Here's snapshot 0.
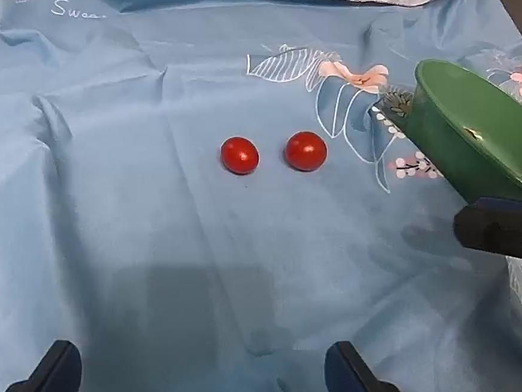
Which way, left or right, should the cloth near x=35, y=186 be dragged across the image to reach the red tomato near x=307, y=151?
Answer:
Right.
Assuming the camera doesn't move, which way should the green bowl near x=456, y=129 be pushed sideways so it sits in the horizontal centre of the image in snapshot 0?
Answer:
Left.
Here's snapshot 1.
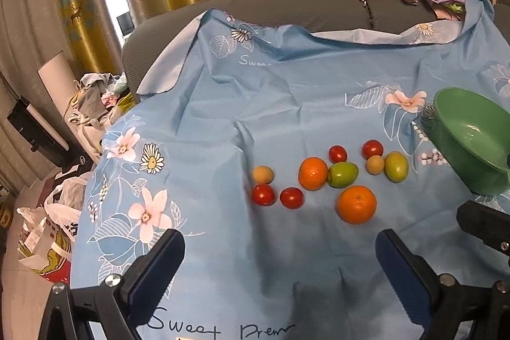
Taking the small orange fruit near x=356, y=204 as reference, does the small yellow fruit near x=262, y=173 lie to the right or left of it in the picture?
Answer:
Left.
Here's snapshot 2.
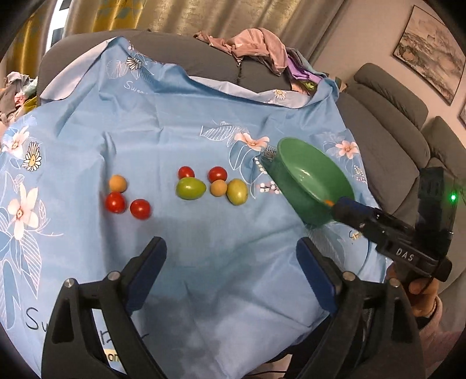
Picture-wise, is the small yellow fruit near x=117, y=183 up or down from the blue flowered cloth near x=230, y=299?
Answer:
Up.
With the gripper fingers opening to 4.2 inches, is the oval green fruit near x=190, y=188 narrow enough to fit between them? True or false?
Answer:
True.
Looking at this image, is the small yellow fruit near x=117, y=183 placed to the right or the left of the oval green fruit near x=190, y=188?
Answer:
Left.
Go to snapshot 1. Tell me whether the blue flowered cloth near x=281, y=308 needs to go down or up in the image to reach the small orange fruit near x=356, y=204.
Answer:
Up.
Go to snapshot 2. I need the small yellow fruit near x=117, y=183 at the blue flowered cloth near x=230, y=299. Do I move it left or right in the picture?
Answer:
Right.
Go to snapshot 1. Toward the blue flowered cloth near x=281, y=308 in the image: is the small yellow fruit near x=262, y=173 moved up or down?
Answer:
Down.
